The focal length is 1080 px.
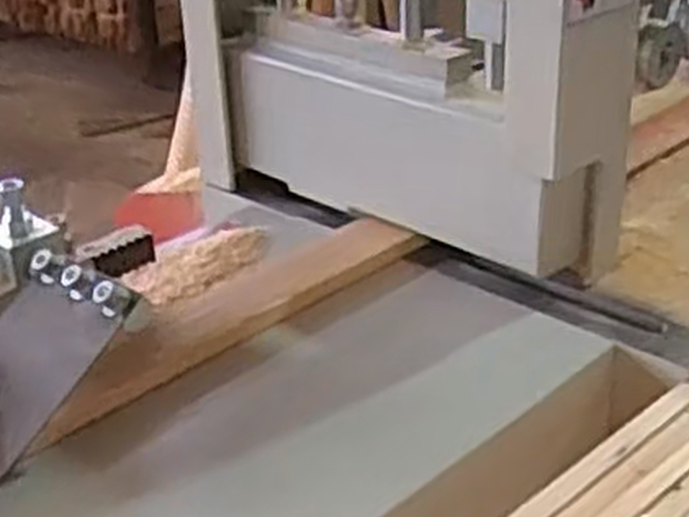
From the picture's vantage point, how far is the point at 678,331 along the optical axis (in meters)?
0.772

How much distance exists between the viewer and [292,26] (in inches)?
35.40

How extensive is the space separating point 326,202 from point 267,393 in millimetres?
260

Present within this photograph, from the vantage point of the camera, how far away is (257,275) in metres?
0.851

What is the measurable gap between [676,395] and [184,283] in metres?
0.405

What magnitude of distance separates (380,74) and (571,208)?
187mm

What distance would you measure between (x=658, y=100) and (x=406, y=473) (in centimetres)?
65.2

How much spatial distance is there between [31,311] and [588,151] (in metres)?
0.396

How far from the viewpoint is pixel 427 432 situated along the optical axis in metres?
0.703

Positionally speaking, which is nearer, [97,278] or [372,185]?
[97,278]

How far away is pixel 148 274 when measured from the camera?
865mm

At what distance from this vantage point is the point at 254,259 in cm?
88.2

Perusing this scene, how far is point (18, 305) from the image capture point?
703 mm

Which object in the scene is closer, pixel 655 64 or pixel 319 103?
pixel 319 103

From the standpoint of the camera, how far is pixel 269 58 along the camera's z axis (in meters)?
0.928

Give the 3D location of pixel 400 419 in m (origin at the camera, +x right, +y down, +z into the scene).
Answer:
(0.037, 0.107, 0.715)

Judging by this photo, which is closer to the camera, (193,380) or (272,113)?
(193,380)

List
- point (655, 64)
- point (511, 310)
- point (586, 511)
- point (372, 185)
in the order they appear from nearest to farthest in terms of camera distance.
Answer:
point (586, 511)
point (511, 310)
point (372, 185)
point (655, 64)

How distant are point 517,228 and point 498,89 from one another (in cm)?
10.1

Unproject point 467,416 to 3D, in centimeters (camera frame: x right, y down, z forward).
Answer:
(8.2, 10.5, 71.6)

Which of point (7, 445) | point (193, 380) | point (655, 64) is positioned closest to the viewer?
point (7, 445)

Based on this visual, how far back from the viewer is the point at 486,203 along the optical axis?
2.699 ft

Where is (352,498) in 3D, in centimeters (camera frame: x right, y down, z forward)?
(0.5, 14.5, 65.2)
